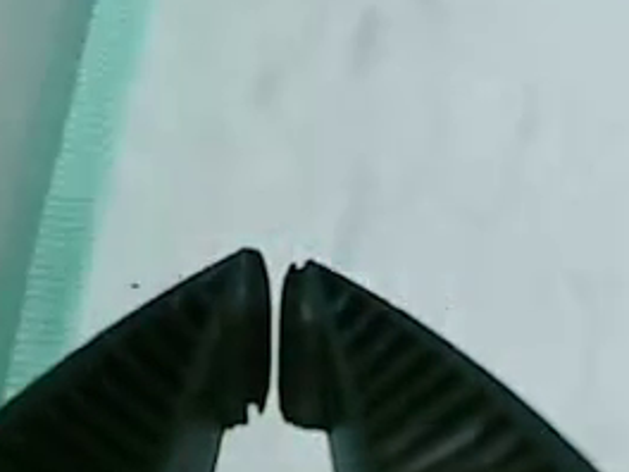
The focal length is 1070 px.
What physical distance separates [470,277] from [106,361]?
0.133 meters

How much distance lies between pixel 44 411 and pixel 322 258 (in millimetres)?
115

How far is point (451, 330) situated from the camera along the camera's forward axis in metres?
0.230

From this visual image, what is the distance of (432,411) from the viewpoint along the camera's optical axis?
4.26 inches

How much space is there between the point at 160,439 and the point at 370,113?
0.142 m

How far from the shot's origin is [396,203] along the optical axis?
23.3cm

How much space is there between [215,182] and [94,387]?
10.3cm

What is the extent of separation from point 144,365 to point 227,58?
0.116m

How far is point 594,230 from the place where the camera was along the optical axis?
0.261 meters

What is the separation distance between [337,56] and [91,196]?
0.222 feet

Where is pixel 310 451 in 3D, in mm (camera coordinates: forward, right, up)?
(206, -1, -40)

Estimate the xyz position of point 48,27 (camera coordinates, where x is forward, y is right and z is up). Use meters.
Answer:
(0.204, -0.050, 0.040)

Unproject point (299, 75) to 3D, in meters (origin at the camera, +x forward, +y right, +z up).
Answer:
(0.230, -0.003, 0.035)

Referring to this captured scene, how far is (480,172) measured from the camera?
0.247 m

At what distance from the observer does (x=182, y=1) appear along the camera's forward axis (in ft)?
0.723

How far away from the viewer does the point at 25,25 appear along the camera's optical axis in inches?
7.94

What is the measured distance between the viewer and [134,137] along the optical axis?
20.6 cm

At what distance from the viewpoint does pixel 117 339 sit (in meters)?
0.121
